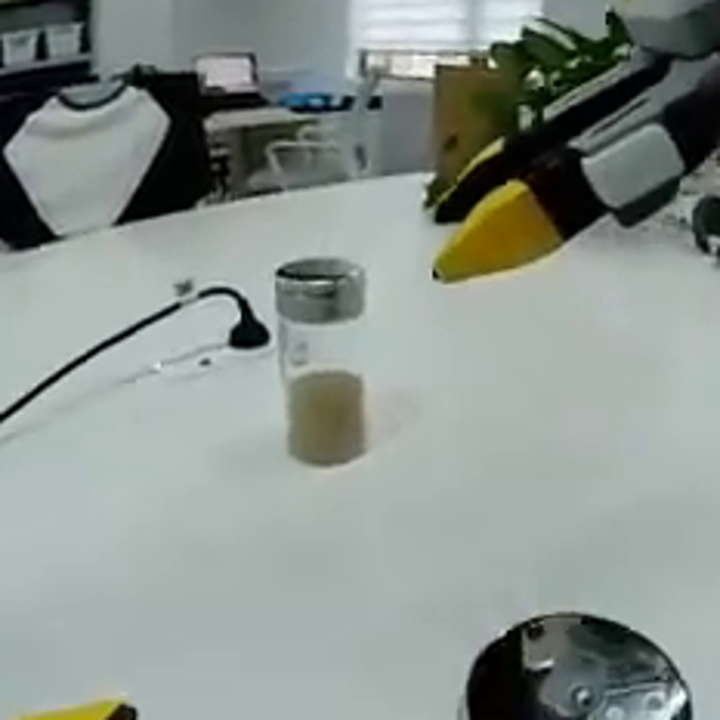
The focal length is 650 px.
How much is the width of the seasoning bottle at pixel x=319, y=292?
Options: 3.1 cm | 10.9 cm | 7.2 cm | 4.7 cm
4.7 cm

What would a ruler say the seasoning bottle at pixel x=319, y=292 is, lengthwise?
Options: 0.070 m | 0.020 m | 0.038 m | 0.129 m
0.129 m

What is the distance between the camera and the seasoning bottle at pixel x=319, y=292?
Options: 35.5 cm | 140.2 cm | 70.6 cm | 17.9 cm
35.5 cm

